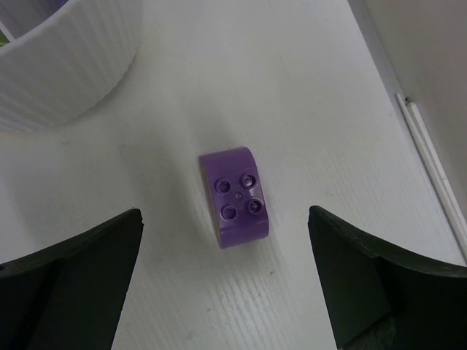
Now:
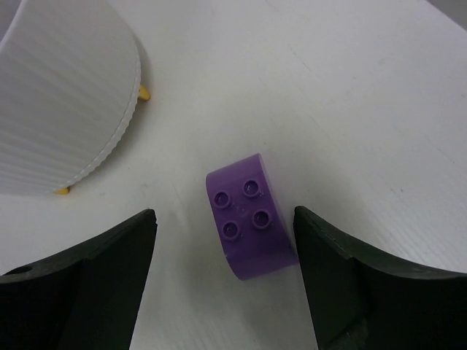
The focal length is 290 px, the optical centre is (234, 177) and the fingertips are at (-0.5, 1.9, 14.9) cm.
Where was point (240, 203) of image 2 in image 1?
[238, 192]
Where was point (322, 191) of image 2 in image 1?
[285, 185]
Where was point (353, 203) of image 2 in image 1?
[302, 198]
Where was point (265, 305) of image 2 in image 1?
[230, 266]
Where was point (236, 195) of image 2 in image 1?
[235, 184]
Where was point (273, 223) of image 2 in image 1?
[263, 210]
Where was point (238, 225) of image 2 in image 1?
[236, 210]
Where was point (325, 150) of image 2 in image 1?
[291, 154]
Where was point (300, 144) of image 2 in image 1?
[274, 143]
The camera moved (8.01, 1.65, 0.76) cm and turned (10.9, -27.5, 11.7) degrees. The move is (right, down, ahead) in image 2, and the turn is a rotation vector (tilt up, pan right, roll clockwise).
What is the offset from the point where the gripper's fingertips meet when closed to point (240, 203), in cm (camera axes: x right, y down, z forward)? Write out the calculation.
Match in image 1: (238, 192)
Lens distortion: small
Corrected for the turn = (238, 192) rotated by (-10.9, 27.5, -11.7) degrees = (402, 238)
Parallax in x = 402 - 240 = 162 px
Pixels from centre = 402 - 234 = 168 px
Depth = (focal length * move right - pixels from centre * move ahead) / parallax = (290 * 8.01 - 168 * 0.76) / 162 = (2322.9 - 127.68) / 162 = 2195.22 / 162 = 13.6 cm
Right of the camera = (x - centre x) * depth / focal length = (240 - 234) * 13.6 / 290 = 0.3 cm
Down from the camera = (y - centre y) * depth / focal length = (203 - 177) * 13.6 / 290 = 1.2 cm
From the fingertips = (right, down, depth) - fingertips = (0.3, 1.2, 13.6) - (-0.5, 1.9, 14.9) = (0.8, -0.7, -1.3) cm
Is that point where the fingertips would close? maybe
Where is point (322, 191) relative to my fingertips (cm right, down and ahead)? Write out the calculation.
Match in image 1: (285, 185)
Lens distortion: small
Corrected for the turn = (285, 185) rotated by (-10.9, 27.5, -11.7) degrees = (467, 220)
Parallax in x = 467 - 322 = 145 px
Pixels from centre = 467 - 234 = 233 px
Depth = (focal length * move right - pixels from centre * move ahead) / parallax = (290 * 8.01 - 233 * 0.76) / 145 = (2322.9 - 177.08) / 145 = 2145.82 / 145 = 14.8 cm
Right of the camera = (x - centre x) * depth / focal length = (322 - 234) * 14.8 / 290 = 4.5 cm
Down from the camera = (y - centre y) * depth / focal length = (191 - 177) * 14.8 / 290 = 0.7 cm
From the fingertips = (right, down, depth) - fingertips = (4.5, 0.7, 14.8) - (-0.5, 1.9, 14.9) = (5.0, -1.2, -0.1) cm
Is that point where the fingertips would close? no
